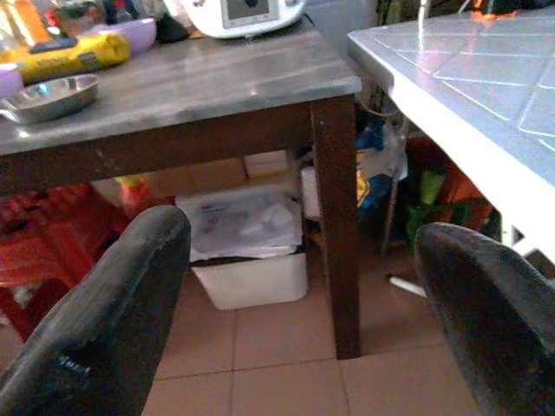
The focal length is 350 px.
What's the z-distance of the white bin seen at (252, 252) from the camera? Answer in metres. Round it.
0.94 m.
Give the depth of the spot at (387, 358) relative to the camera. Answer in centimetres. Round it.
90 cm.
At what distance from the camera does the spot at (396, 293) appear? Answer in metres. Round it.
1.05 m.
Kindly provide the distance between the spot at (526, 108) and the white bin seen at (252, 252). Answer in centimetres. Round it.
72 cm.
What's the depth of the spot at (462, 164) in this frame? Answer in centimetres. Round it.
32 cm.
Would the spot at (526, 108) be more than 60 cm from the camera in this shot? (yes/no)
No.
